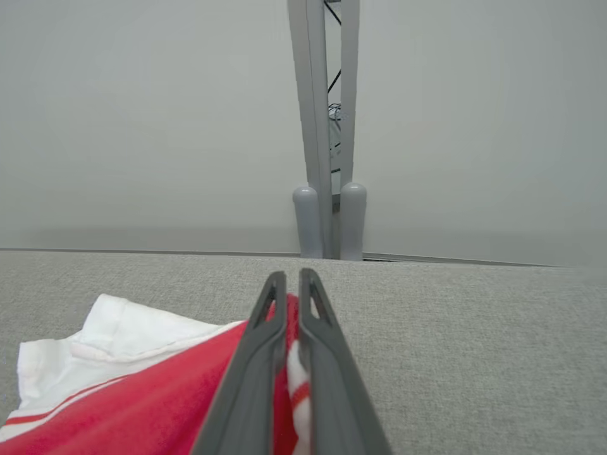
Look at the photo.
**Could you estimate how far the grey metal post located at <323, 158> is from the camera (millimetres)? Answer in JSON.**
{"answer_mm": 422}

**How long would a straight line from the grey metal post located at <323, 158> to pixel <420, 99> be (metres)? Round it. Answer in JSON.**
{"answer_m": 0.14}

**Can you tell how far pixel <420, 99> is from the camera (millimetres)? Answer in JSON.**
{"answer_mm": 361}

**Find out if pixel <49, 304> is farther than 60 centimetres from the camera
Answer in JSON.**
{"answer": false}

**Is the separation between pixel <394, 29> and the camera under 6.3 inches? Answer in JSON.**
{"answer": false}

